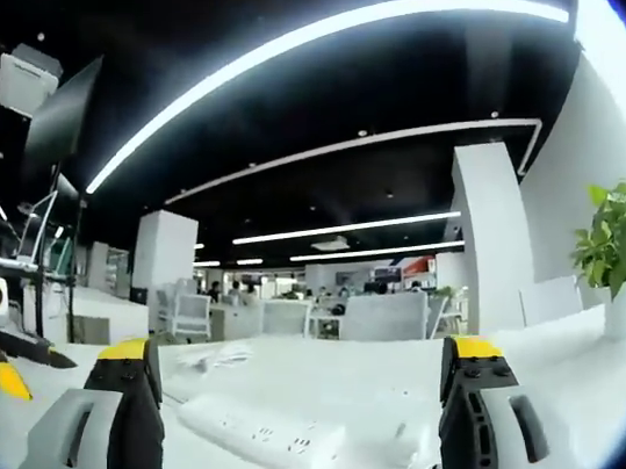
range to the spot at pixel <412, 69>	1.68 m
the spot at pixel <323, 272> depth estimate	4.81 m
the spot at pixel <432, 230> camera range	4.40 m
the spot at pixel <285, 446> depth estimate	0.18 m
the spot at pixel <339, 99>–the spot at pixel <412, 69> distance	0.80 m
